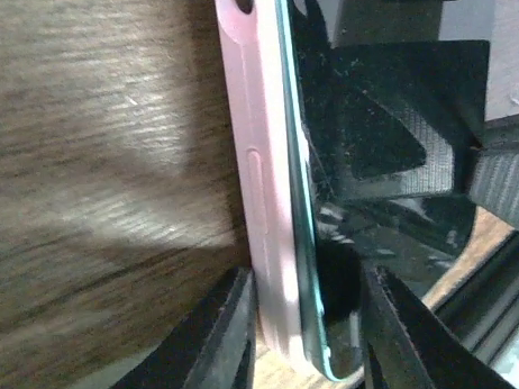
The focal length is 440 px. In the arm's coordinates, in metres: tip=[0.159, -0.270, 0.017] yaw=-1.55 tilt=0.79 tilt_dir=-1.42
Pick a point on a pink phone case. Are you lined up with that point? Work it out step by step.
Pink phone case: pixel (249, 36)
Where the gripper would land if lowered vertically: (308, 293)
Error right in the image ≈ -0.009 m
Error up in the image ≈ 0.055 m
Image right, in the arm's axes = (cos(yaw), sin(yaw)) = (cos(-1.55), sin(-1.55)) = (0.021, -1.000)
Image up, in the arm's axes = (-sin(yaw), cos(yaw)) = (1.000, 0.021)
Move = error right · image right + error up · image up = -0.009 · (0.021, -1.000) + 0.055 · (1.000, 0.021) = (0.055, 0.010) m
Goal = tip + move = (0.159, -0.270) + (0.055, 0.010) = (0.214, -0.260) m
Distance to move = √(0.055² + 0.010²) = 0.056 m
Lined up (within 0.02 m)? 0.056 ≥ 0.02, so no
